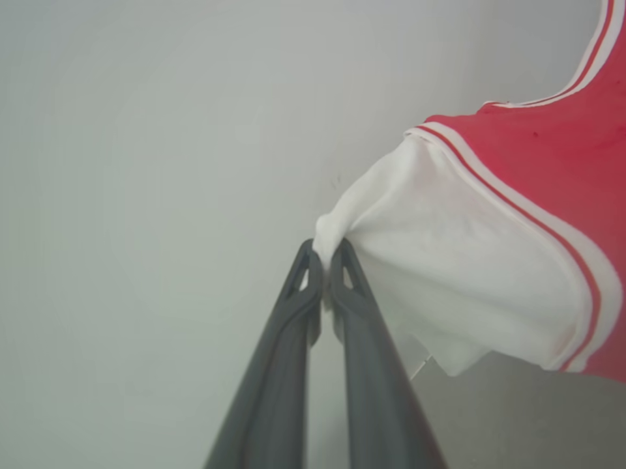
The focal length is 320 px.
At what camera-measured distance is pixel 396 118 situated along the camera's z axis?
42.8 centimetres

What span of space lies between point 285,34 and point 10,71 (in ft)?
0.902

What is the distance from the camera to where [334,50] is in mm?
379

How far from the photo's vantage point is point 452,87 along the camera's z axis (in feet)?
1.403

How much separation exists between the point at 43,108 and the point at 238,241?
25.2cm

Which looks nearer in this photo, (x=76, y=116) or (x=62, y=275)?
(x=76, y=116)

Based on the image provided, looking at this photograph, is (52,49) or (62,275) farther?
(62,275)

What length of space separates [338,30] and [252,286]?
1.172 feet

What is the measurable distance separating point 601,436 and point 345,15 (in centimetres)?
53.0

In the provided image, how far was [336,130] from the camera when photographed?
41.7 centimetres

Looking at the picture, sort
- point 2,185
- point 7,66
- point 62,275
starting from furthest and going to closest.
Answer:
point 62,275 > point 2,185 > point 7,66

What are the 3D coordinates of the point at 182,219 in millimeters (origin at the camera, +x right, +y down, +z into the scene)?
(-163, -19, 418)

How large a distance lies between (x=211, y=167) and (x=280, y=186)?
0.088m

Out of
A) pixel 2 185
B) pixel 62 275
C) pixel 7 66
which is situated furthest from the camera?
pixel 62 275

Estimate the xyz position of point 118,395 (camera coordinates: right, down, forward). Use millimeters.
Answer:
(-278, 232, 479)

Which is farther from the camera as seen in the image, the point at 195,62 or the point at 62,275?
the point at 62,275

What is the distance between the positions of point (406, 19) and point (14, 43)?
42.0 cm

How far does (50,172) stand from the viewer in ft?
1.196

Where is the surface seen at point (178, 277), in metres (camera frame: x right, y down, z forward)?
(-0.179, 0.058, 0.445)

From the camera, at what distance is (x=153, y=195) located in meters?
0.398

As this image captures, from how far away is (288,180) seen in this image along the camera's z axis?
42.8 cm

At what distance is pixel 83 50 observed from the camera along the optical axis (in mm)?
325

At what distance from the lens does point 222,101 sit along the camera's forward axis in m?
0.375
